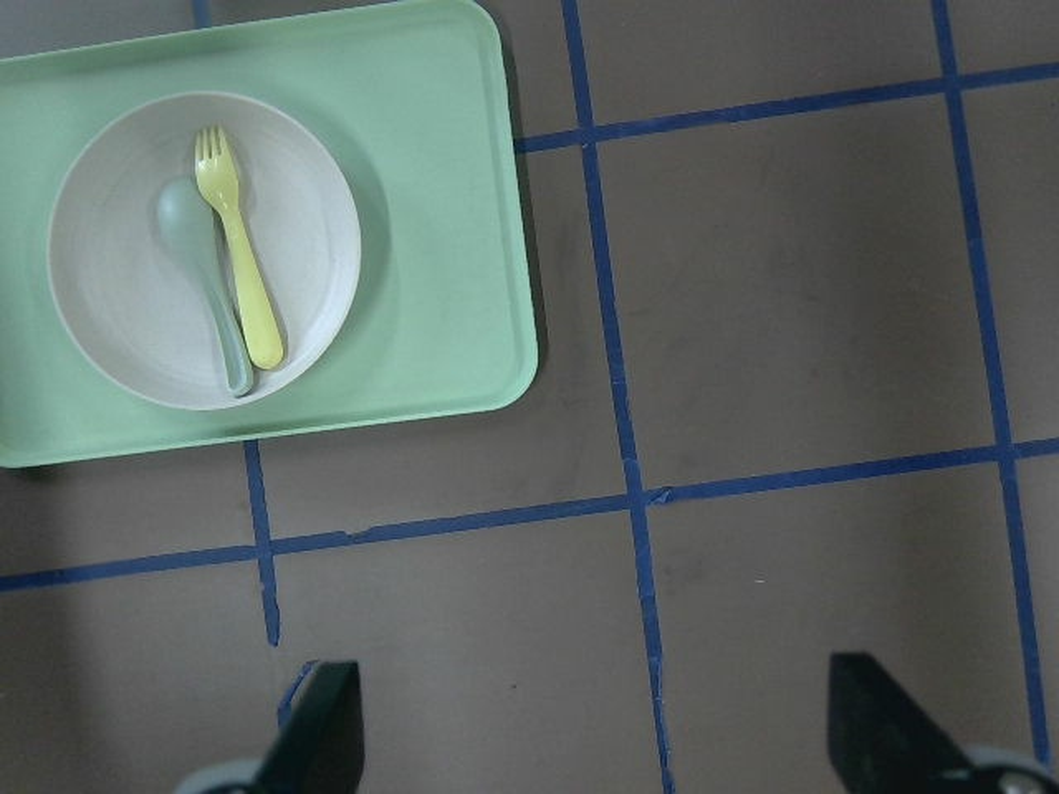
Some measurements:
the plate @ (134, 313) span across:
7.8 inches
distance from camera to the plate @ (134, 313):
20.0 inches
